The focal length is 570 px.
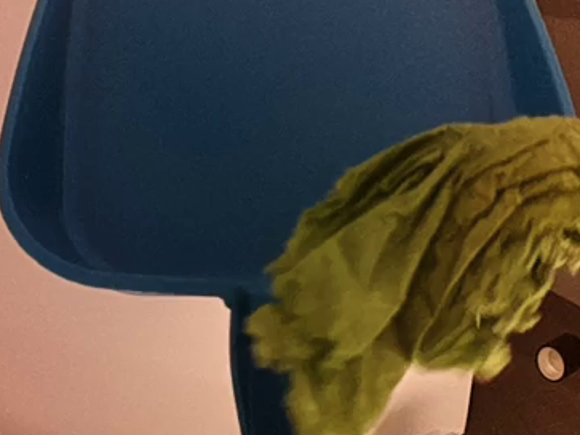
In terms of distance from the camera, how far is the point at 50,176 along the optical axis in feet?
0.38

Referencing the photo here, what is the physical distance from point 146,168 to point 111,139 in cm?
1.2

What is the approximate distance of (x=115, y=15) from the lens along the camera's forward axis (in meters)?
0.14

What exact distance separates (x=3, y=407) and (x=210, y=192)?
623 mm

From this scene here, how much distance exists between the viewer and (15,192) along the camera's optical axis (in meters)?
0.10

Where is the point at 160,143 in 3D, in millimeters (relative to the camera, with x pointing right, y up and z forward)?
(-30, 17, 127)

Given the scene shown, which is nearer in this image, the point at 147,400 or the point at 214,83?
the point at 214,83

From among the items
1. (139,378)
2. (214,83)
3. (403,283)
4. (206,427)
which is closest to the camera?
(403,283)

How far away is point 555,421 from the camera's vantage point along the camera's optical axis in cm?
307.2

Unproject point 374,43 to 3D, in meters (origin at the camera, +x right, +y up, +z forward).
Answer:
(0.021, 0.043, 0.136)

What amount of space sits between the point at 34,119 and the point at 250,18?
59 millimetres

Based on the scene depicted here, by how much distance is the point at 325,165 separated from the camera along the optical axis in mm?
125

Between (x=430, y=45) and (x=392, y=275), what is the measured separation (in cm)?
8.4

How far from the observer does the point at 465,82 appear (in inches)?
5.25

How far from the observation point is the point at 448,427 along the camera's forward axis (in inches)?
37.45

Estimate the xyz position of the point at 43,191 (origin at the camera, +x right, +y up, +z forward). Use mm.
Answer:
(-53, 5, 113)

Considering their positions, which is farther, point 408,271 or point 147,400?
point 147,400

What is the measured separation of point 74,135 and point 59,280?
1.664 ft

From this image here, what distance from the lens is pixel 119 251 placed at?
0.12 metres

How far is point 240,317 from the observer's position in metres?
0.09

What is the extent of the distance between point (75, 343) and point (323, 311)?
0.61m

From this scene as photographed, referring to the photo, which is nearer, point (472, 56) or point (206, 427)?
point (472, 56)

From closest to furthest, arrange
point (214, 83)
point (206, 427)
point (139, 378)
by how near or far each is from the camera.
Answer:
point (214, 83), point (139, 378), point (206, 427)
